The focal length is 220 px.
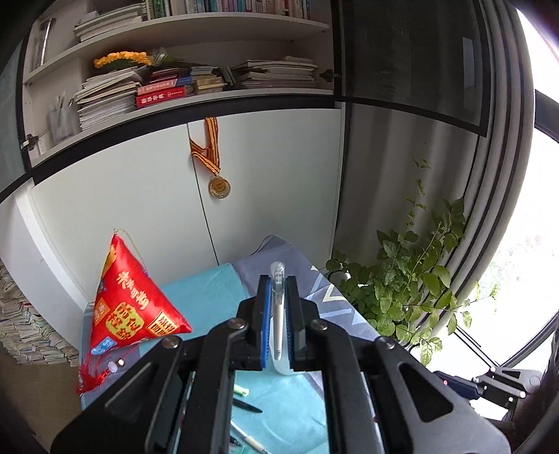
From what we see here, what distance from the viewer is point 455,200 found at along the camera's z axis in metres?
0.472

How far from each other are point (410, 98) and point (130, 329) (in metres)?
0.817

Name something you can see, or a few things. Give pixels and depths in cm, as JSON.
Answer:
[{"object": "white pen", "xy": [278, 314], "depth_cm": 11.9}]

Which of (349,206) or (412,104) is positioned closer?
(412,104)

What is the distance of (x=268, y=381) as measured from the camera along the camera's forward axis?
0.870 ft

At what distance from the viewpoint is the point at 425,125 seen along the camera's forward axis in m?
0.472

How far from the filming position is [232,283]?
1.430ft

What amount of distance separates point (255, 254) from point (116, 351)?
39.2 cm

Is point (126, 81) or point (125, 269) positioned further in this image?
point (126, 81)

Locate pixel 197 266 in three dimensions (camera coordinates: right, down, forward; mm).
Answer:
(-281, 131, 681)

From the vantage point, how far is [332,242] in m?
1.004

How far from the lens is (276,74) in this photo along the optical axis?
600 millimetres

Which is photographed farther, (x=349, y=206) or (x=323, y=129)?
(x=349, y=206)

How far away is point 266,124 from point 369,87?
361mm

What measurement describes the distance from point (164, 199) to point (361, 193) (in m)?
0.713

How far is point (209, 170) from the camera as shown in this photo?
0.548 m

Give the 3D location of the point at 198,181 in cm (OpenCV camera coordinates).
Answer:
(-22.4, -12.6, 54.7)

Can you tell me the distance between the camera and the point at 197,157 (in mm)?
499
